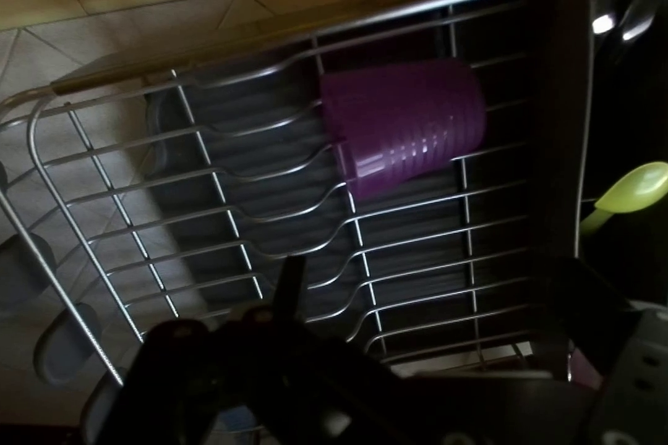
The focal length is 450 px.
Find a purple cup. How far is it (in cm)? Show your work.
Position in the image: (404, 123)
Edges: (388, 64), (426, 173)
Apparent size = √((426 - 388)² + (173 - 64)²) = 115 px
Actual size ≈ 6.6 cm
Distance = focal length · actual size / apparent size = 450 · 6.6 / 115 = 25.8 cm
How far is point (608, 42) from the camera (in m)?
0.200
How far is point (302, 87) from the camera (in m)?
0.300
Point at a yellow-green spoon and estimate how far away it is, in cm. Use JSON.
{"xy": [640, 188], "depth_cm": 22.3}
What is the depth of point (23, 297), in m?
0.266
